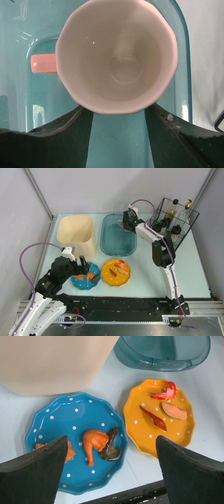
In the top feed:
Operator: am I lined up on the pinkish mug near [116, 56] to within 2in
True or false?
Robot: true
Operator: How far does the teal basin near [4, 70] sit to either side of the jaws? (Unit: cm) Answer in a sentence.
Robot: The lateral shift required before the jaws line up with the teal basin near [4, 70] is 18.6cm left.
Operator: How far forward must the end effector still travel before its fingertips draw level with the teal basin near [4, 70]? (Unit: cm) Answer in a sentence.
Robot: The fingertips would draw level with the teal basin near [4, 70] after a forward move of 9.0cm.
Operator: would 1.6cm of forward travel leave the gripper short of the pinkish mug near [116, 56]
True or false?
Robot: true
